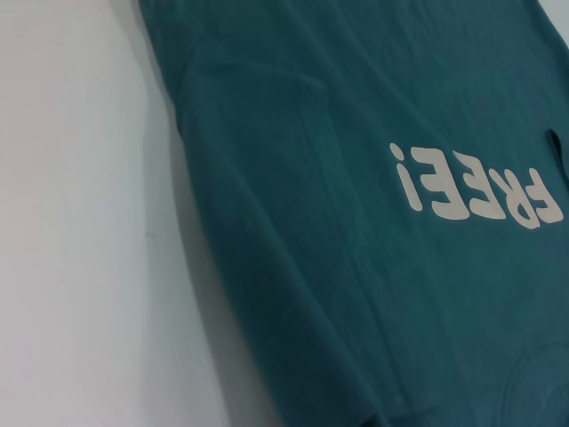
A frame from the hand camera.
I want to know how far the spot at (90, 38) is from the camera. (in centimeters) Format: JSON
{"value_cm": 25.9}

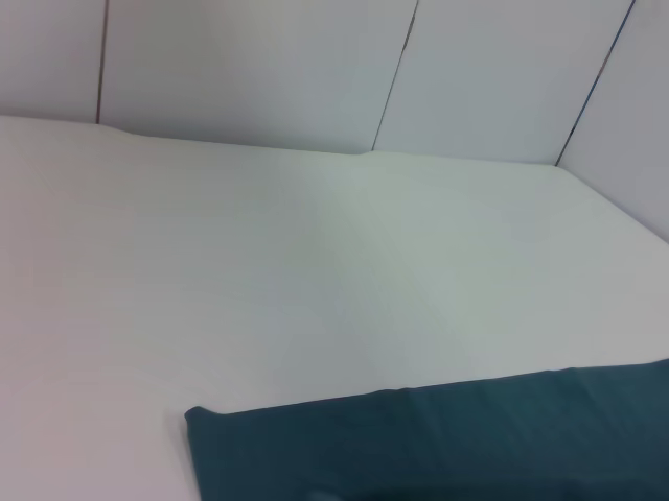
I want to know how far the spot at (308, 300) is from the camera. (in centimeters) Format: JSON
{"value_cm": 59.8}

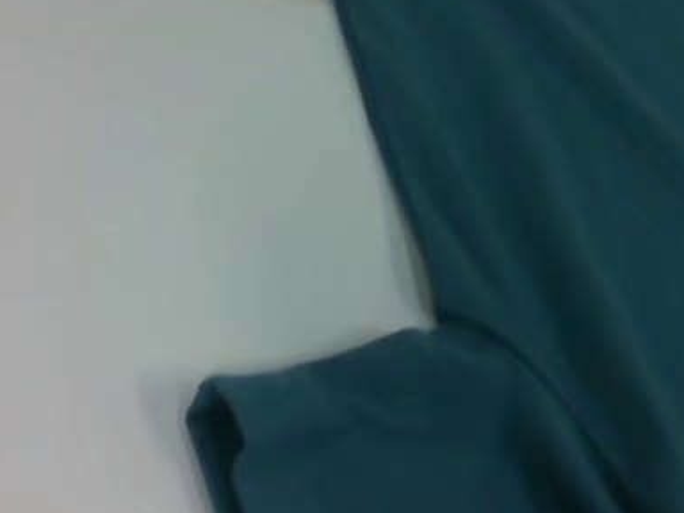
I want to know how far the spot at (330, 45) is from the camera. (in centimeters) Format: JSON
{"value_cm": 34.1}

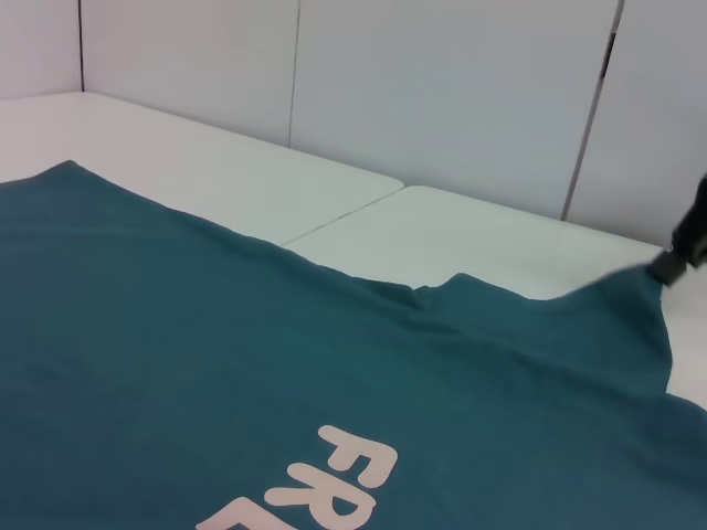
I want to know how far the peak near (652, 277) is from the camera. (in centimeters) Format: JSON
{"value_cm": 54.4}

